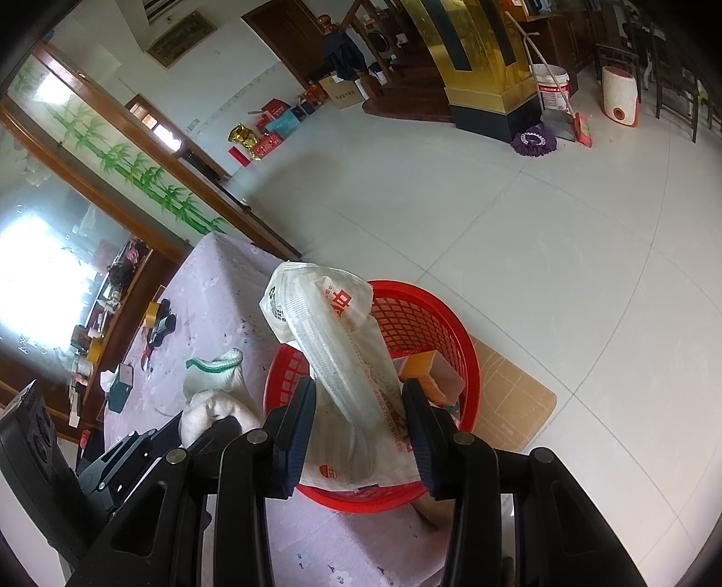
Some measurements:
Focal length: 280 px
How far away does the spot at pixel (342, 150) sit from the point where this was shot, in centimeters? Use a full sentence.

Seen from the camera, the spot at pixel (342, 150) lies at a depth of 211.3 cm.

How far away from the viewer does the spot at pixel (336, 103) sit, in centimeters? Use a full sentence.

The spot at pixel (336, 103) appears at a camera distance of 266.7 cm.

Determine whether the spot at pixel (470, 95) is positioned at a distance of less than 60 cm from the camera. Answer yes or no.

No.

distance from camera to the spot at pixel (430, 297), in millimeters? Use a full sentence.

From where the picture was taken, the spot at pixel (430, 297) is about 225 mm away.

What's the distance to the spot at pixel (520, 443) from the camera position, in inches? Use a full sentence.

The camera sees the spot at pixel (520, 443) at a depth of 10.9 in.

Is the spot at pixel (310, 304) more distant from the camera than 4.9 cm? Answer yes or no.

Yes.

